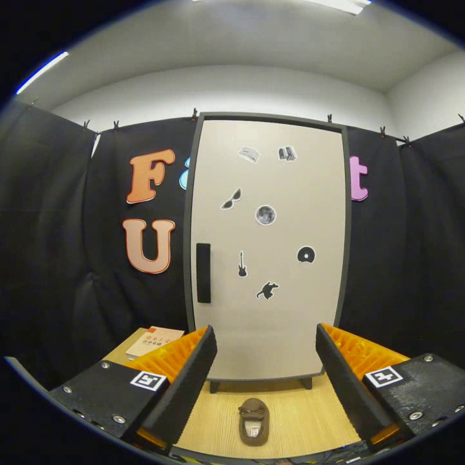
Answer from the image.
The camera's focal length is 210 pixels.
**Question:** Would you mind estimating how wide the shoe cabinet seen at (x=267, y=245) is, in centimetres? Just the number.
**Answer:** 36.0

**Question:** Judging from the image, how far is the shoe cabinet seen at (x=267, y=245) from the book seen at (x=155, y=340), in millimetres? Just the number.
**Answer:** 636

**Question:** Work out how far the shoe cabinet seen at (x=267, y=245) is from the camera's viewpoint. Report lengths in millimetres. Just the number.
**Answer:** 441

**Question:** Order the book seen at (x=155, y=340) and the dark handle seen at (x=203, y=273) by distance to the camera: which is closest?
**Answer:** dark handle

